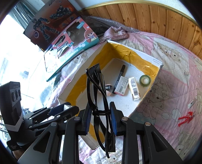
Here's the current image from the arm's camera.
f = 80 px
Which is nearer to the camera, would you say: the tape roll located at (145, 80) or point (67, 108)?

point (67, 108)

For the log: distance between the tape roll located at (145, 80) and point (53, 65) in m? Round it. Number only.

0.57

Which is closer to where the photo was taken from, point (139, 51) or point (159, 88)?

point (139, 51)

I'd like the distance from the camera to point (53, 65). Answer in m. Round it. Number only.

0.48

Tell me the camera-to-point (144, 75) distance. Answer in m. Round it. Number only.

0.28

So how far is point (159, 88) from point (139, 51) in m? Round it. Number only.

0.17

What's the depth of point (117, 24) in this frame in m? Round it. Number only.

0.40

